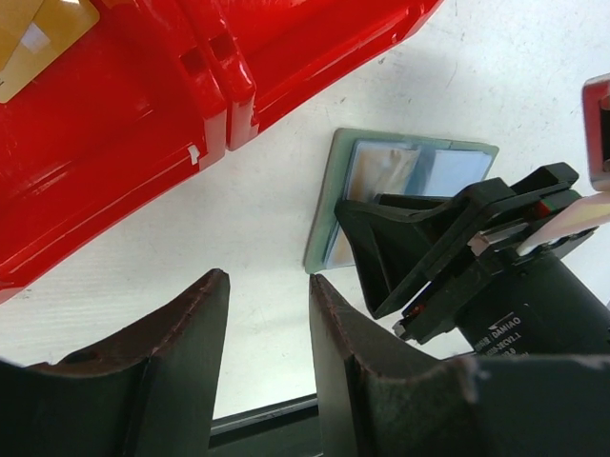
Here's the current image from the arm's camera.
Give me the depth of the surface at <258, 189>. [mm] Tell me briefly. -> Depth: 251 mm.
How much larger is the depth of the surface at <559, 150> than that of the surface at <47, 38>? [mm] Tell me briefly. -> Around 252 mm deeper.
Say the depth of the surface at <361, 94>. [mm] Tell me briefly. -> It's about 257 mm away.
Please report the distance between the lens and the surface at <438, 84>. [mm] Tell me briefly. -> Maybe 287 mm.
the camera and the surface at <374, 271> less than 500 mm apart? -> Yes
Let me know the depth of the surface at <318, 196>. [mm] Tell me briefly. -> About 277 mm.
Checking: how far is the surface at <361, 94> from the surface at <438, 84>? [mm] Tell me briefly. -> Looks like 65 mm.
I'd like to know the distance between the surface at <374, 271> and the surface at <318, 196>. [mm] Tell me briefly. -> Estimated: 63 mm.
